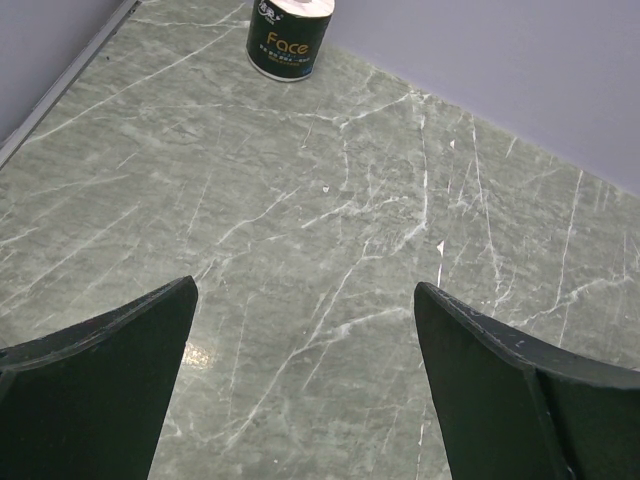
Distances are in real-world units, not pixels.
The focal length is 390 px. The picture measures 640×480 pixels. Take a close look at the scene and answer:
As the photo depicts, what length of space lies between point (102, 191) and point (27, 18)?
193 mm

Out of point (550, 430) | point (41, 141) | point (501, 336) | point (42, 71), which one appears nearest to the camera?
point (550, 430)

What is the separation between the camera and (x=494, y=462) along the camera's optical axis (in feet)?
0.269

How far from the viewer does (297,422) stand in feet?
1.267

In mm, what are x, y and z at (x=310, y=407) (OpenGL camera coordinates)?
(-8, -167, -396)

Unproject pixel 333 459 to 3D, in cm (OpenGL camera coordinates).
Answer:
(1.5, -21.4, -38.3)

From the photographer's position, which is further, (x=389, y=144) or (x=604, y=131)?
(x=604, y=131)

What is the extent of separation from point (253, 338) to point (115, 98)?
1.078 feet

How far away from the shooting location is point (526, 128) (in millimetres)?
685

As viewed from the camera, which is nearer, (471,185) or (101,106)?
(101,106)

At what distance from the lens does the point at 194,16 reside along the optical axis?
0.556 metres

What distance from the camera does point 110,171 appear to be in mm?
426

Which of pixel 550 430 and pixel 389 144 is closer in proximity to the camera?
pixel 550 430

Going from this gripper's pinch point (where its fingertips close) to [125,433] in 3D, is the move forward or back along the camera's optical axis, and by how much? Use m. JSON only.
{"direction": "back", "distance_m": 0.050}

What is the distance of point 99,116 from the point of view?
44.8 cm

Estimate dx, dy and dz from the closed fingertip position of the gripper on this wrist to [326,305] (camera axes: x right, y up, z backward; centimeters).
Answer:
(1.5, -5.4, -29.6)

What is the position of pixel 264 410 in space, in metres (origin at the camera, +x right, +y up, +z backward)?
(-0.053, -0.164, -0.381)

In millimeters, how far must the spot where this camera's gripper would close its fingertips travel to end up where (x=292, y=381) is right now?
281

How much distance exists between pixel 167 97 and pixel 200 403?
0.363m

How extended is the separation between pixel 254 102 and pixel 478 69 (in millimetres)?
363

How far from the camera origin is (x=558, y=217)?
640 millimetres

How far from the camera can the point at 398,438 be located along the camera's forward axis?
0.412 meters

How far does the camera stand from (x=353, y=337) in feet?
1.446

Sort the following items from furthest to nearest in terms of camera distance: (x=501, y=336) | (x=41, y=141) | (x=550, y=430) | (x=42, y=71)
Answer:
(x=42, y=71) → (x=41, y=141) → (x=501, y=336) → (x=550, y=430)

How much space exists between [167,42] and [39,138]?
214mm

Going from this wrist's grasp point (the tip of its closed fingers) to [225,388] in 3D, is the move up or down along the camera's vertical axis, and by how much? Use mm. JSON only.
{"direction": "down", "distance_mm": 124}

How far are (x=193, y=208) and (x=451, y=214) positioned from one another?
1.165ft
